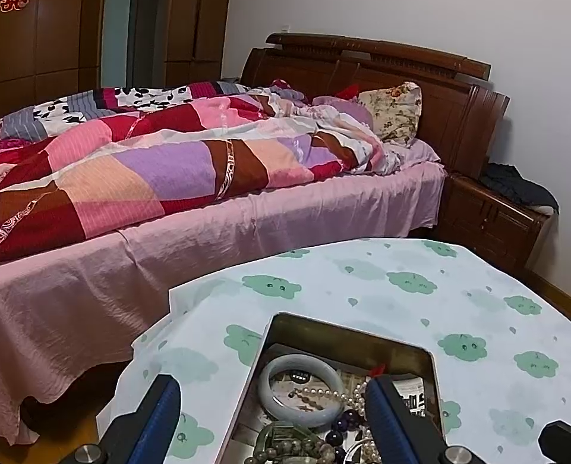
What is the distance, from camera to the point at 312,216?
1129mm

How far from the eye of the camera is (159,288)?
829mm

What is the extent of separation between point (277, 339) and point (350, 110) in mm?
1610

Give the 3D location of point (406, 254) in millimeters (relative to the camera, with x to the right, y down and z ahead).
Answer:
(180, 30, 522)

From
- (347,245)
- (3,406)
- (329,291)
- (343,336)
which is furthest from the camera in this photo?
(3,406)

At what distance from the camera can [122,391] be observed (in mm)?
303

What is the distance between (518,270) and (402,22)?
5.368 ft

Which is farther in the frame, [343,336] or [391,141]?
[391,141]

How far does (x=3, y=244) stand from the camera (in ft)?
1.987

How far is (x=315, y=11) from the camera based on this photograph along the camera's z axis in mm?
2469

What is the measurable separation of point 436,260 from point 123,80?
3994 millimetres

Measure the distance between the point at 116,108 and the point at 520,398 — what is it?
199.1 cm

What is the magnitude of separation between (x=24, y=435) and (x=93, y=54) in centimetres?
278.4

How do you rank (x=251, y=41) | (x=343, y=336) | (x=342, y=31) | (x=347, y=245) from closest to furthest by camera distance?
(x=343, y=336) → (x=347, y=245) → (x=342, y=31) → (x=251, y=41)

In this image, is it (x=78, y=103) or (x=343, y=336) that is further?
(x=78, y=103)

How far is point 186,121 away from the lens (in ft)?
3.873

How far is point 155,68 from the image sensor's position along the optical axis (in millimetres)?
3023

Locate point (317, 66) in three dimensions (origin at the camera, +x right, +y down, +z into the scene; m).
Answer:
(0.225, -1.148, 2.338)

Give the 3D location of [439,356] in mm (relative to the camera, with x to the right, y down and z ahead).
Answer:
(168, 128, 352)

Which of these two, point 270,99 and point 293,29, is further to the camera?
point 293,29

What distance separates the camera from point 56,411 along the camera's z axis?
0.779 metres

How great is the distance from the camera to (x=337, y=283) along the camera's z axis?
0.442 metres

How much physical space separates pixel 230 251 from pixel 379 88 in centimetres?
152.0
